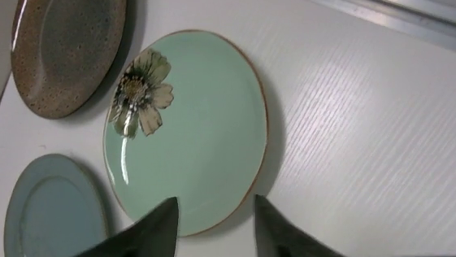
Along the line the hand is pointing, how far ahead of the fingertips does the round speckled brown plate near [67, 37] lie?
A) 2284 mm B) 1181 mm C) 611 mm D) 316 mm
D) 316 mm
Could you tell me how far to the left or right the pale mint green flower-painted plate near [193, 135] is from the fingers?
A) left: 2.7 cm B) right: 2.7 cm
A) left: 2.7 cm
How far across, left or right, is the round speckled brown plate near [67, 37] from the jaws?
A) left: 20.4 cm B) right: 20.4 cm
A) left: 20.4 cm
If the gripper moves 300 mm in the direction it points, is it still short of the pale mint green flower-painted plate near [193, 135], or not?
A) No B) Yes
A) No
